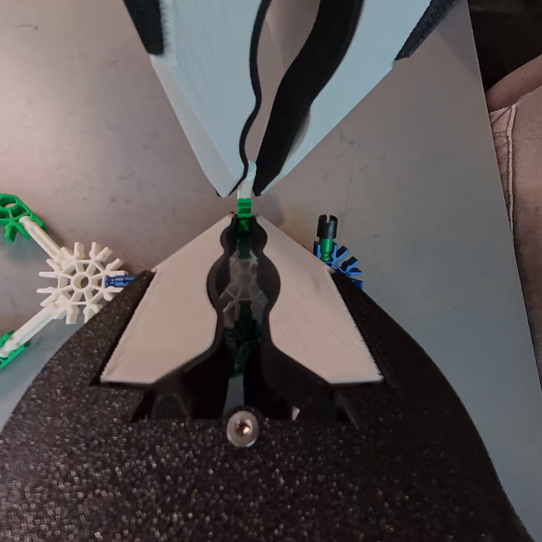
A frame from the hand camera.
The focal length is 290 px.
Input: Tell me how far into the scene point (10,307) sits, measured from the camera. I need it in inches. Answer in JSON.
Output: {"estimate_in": 5.0}
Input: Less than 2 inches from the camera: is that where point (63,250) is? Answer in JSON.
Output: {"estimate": false}
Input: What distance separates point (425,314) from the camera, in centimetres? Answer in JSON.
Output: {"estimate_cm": 17.3}
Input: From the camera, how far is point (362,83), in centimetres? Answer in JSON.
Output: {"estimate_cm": 7.9}
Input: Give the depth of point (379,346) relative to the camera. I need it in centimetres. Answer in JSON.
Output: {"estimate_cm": 7.6}
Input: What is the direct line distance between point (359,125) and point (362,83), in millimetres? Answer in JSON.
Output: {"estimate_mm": 123}
